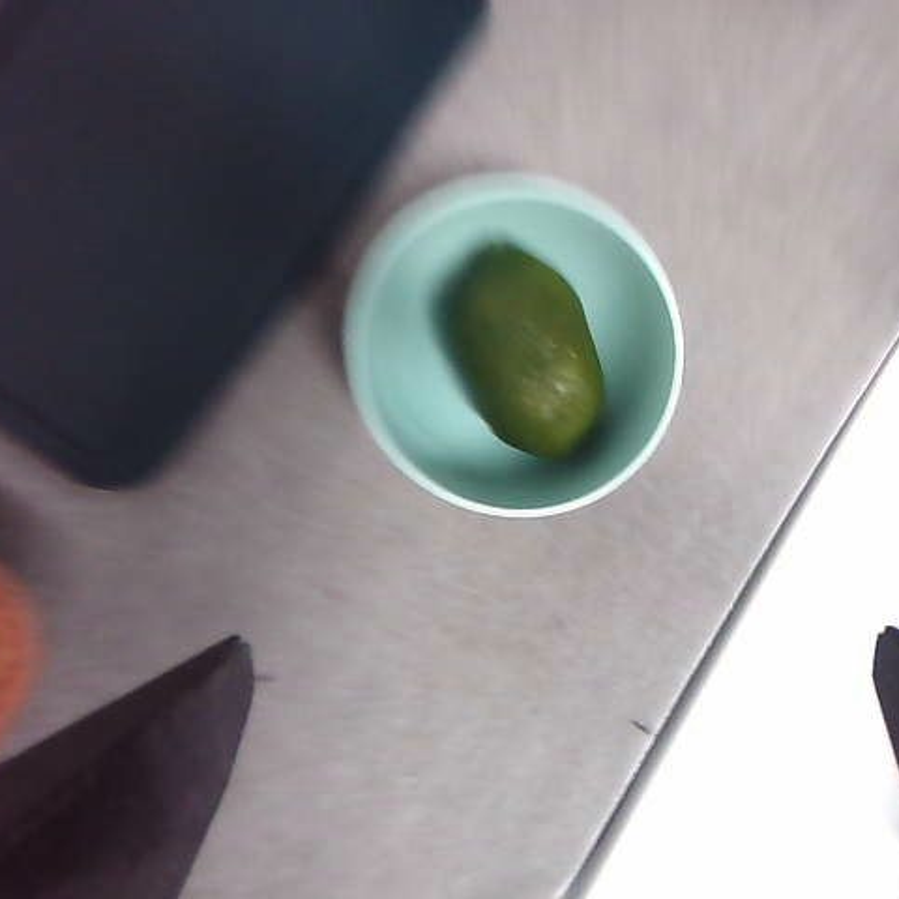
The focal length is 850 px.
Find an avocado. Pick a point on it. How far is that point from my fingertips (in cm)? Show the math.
Where the fingertips would meet: pixel (572, 654), depth ≈ 12.3 cm
Avocado: pixel (525, 354), depth ≈ 31.4 cm
Ahead = object depth − fingertip depth = 31.4 − 12.3 = 19.1 cm
Right of the fingertips ≈ -1.6 cm
Down from the fingertips ≈ -6.5 cm
Distance = √(ahead² + right² + down²) = √(19.1² + (-1.6)² + (-6.5)²) = 20.2 cm
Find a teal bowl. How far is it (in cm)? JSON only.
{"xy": [422, 416], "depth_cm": 34.1}
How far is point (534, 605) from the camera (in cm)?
36.1
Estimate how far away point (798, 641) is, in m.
0.37
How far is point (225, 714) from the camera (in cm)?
11.3
